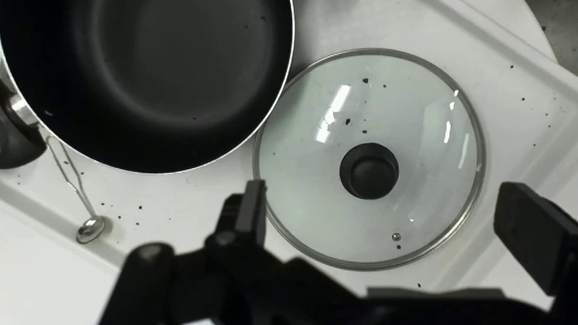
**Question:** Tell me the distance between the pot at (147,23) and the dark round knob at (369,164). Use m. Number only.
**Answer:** 0.283

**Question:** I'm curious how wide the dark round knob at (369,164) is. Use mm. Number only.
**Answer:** 62

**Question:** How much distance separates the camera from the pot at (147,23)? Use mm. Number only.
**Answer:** 454

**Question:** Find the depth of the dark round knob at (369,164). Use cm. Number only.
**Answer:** 45.2

